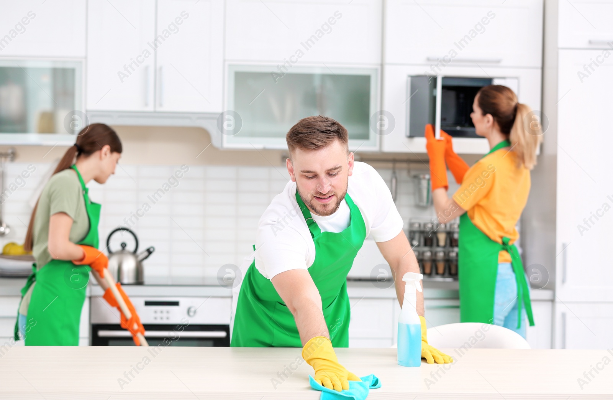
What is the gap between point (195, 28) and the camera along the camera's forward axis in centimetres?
246

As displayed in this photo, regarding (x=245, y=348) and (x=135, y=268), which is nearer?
(x=245, y=348)

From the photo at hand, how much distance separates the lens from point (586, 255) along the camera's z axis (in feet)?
7.75

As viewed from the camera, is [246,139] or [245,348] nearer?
[245,348]

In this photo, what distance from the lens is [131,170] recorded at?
108 inches

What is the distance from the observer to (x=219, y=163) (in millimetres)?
2789

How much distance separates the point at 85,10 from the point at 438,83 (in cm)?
168

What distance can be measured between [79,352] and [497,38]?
7.32 feet

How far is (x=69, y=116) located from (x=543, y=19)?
232cm

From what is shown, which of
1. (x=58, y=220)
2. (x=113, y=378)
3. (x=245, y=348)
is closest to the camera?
(x=113, y=378)

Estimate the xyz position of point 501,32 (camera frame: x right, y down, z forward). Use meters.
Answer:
(0.93, -0.80, 2.48)

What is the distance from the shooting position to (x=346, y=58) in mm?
2500

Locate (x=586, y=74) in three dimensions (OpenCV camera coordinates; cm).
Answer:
(128, -57, 236)

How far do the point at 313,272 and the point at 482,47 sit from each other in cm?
169

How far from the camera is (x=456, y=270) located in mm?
2639

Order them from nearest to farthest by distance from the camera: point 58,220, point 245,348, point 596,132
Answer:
point 245,348, point 58,220, point 596,132

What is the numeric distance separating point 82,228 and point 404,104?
5.07 ft

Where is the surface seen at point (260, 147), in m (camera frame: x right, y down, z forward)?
(-0.22, -0.26, 2.52)

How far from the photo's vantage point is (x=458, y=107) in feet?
8.04

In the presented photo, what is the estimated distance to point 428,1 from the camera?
2473 mm

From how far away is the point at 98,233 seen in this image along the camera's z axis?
247 cm

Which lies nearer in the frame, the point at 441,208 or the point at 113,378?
the point at 113,378

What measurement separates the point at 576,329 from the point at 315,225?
170 centimetres
